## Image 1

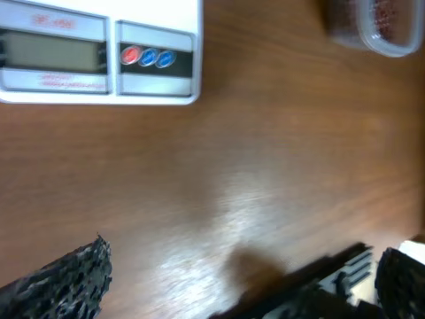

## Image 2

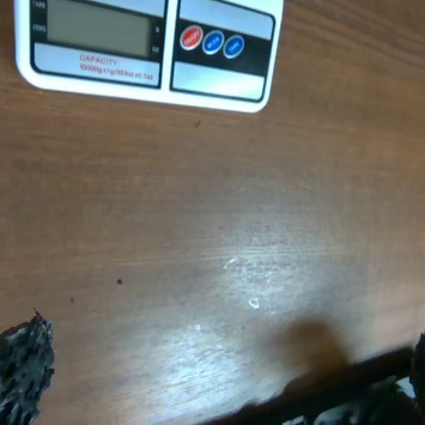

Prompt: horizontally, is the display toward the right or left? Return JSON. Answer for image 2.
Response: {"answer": "left"}

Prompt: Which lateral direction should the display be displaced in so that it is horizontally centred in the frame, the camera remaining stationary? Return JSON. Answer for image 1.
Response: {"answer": "right"}

